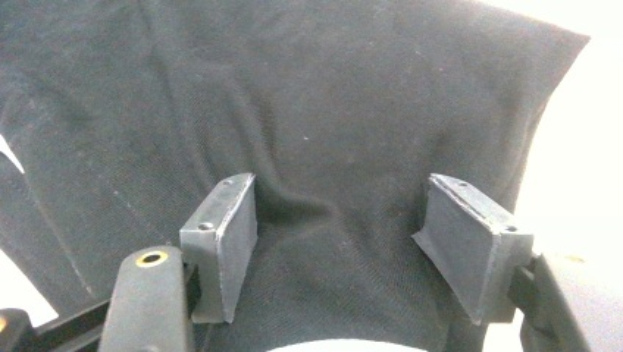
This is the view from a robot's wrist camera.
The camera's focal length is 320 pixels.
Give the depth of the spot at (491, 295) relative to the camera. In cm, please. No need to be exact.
7 cm

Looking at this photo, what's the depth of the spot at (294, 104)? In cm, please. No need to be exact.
15 cm

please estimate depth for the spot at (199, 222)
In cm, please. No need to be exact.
7 cm

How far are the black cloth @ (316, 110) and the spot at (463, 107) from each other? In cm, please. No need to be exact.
7 cm

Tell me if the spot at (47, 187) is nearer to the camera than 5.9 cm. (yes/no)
no

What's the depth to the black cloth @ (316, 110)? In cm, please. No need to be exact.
15 cm

